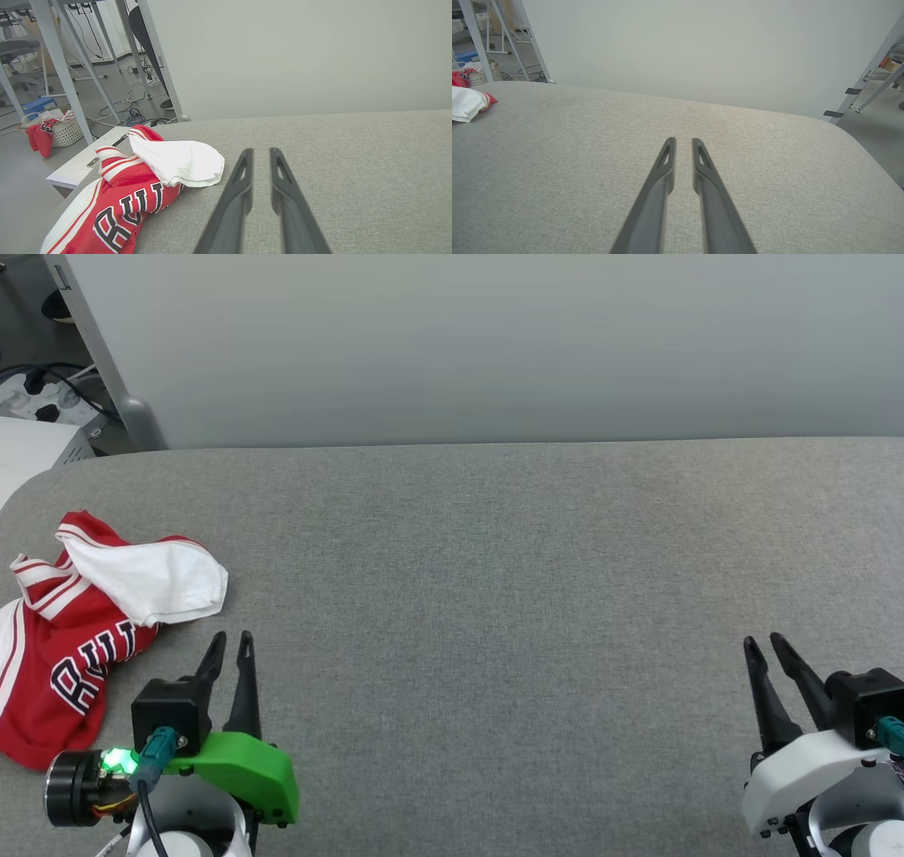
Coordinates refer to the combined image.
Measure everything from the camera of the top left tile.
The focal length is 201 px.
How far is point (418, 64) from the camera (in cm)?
57.0
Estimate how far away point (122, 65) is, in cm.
251.5
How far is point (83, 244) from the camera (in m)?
0.20
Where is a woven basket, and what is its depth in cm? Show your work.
Position in the image: (67, 131)
Edges: (60, 121), (69, 145)
Size in pixels = √((69 - 60)² + (145 - 121)²) = 26 px
Real size ≈ 13.9 cm
Depth = focal length × real size / size in pixels = 201 × 13.9 / 26 = 107.5 cm
